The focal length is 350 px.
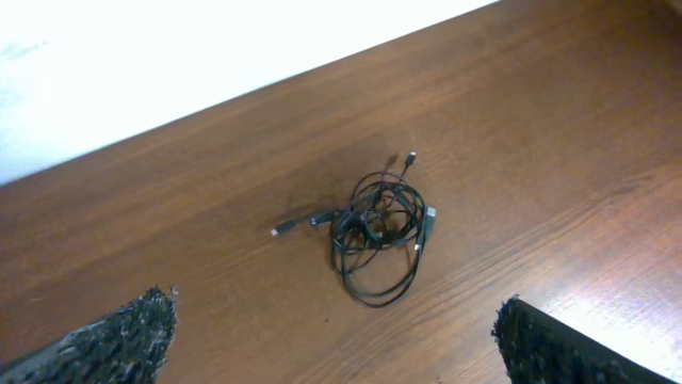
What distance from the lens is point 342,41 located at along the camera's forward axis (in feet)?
1.818

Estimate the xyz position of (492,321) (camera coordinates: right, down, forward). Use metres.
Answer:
(0.197, 0.168, 0.449)

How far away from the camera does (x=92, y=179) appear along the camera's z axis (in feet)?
1.528

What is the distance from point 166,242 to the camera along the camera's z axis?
44.5 cm

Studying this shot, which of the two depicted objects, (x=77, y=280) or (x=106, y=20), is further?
(x=77, y=280)

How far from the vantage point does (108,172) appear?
472 mm

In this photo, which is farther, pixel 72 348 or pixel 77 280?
pixel 77 280

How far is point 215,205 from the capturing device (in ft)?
1.541

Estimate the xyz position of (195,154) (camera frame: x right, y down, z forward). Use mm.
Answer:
(-210, -55, 495)

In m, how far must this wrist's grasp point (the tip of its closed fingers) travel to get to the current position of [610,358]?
0.060

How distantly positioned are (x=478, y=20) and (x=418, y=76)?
19.8 centimetres

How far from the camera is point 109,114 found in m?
0.447

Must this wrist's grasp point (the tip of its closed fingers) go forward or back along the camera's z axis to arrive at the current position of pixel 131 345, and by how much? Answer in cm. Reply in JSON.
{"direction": "back", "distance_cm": 1.8}

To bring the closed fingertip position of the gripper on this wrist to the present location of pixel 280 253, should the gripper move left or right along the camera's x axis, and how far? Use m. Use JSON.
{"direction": "left", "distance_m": 0.079}

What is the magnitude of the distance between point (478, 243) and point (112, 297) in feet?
1.573

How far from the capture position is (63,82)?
37.9 cm

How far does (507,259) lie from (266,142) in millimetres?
384

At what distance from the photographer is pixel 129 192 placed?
0.465 metres

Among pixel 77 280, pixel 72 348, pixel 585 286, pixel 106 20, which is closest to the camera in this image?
pixel 72 348

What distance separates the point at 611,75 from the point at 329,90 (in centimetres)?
53.2

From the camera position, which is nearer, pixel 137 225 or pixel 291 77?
pixel 137 225

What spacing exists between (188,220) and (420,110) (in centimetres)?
38.8

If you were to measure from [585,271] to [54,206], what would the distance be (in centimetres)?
73.0

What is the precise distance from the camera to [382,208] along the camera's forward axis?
49.2cm

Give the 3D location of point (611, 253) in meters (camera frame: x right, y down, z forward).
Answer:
(0.396, 0.089, 0.503)

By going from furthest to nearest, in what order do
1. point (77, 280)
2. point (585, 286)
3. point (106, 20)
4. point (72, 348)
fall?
point (585, 286)
point (77, 280)
point (106, 20)
point (72, 348)

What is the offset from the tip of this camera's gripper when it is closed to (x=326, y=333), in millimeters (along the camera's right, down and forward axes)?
(-18, 139, 329)
